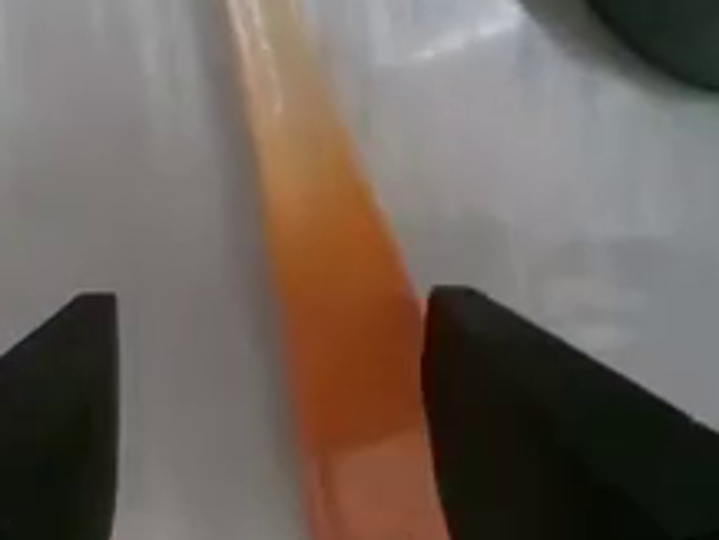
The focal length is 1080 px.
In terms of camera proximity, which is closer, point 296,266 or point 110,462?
point 110,462

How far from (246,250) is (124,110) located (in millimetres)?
22

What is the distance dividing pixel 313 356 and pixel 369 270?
12 mm

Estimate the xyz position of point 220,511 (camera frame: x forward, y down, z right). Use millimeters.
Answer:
(129, 28, -17)

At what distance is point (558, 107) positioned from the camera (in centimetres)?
12.8

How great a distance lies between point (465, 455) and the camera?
9.7cm

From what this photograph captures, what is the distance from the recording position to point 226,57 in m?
0.123

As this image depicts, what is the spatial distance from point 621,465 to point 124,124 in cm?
7.0

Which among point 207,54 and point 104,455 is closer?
point 104,455

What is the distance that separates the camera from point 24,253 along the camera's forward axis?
0.122 metres

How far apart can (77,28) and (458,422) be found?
0.062 metres

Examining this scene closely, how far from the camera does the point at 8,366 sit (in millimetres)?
83

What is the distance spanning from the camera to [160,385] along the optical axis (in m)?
0.126

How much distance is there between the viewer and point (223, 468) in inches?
5.05

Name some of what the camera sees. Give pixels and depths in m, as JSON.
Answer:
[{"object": "orange handle", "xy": [342, 369], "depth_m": 0.127}]

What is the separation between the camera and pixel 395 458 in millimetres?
129

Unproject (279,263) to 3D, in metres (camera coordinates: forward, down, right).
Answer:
(0.125, -0.001, -0.010)
